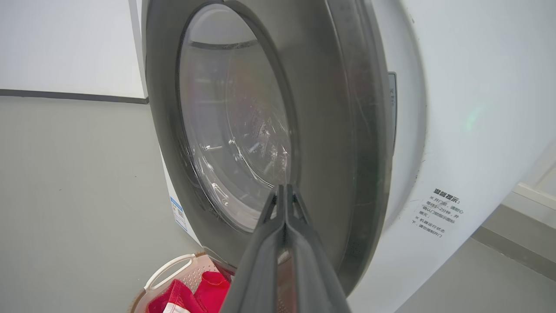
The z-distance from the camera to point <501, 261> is 82.6cm.
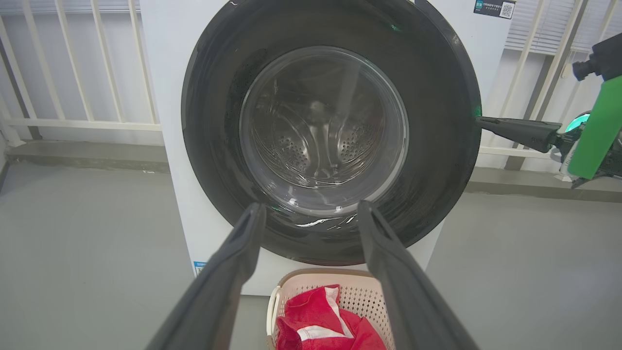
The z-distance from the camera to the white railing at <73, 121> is 127.2cm.
